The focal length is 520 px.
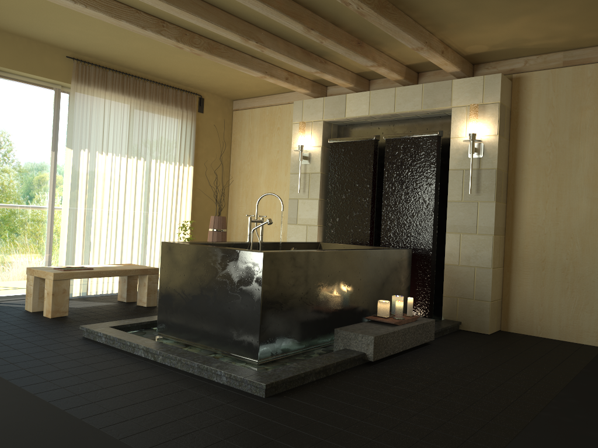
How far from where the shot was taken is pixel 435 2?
3901 millimetres

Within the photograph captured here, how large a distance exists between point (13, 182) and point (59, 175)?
0.50m

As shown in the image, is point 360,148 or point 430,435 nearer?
point 430,435

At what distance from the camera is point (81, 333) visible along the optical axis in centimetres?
404

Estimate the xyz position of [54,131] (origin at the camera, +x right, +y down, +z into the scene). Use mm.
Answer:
(-2650, -918, 5615)

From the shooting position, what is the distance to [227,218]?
745cm

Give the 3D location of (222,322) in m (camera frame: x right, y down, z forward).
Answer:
(-0.52, 0.73, 3.54)

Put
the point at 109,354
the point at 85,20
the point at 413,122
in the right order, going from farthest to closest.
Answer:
the point at 413,122, the point at 85,20, the point at 109,354

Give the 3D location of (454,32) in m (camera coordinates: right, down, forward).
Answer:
(1.34, -1.59, 4.47)

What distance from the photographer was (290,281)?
3.56m

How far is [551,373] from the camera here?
3.56 metres

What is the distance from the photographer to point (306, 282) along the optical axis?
3.71m

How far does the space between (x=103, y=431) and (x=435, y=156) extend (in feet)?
13.1

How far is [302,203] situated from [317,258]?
95.8 inches

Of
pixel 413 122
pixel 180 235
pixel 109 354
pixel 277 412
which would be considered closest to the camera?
pixel 277 412

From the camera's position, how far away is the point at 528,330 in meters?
4.87

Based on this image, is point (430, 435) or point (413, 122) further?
point (413, 122)

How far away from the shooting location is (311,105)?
6.17 metres

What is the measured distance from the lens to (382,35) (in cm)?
464

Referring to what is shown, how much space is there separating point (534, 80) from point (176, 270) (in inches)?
147

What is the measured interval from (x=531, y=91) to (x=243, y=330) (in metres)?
3.57

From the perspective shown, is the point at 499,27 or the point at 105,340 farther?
the point at 499,27

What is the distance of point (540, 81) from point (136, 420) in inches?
178
